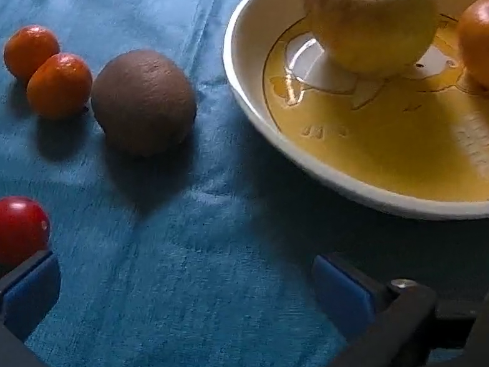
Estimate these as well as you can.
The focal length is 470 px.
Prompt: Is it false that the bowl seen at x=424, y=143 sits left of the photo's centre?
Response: yes

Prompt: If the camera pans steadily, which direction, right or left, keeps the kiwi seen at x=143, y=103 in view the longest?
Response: left

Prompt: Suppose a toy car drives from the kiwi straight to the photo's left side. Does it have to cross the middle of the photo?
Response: no

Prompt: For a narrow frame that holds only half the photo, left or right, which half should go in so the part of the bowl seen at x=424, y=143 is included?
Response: right

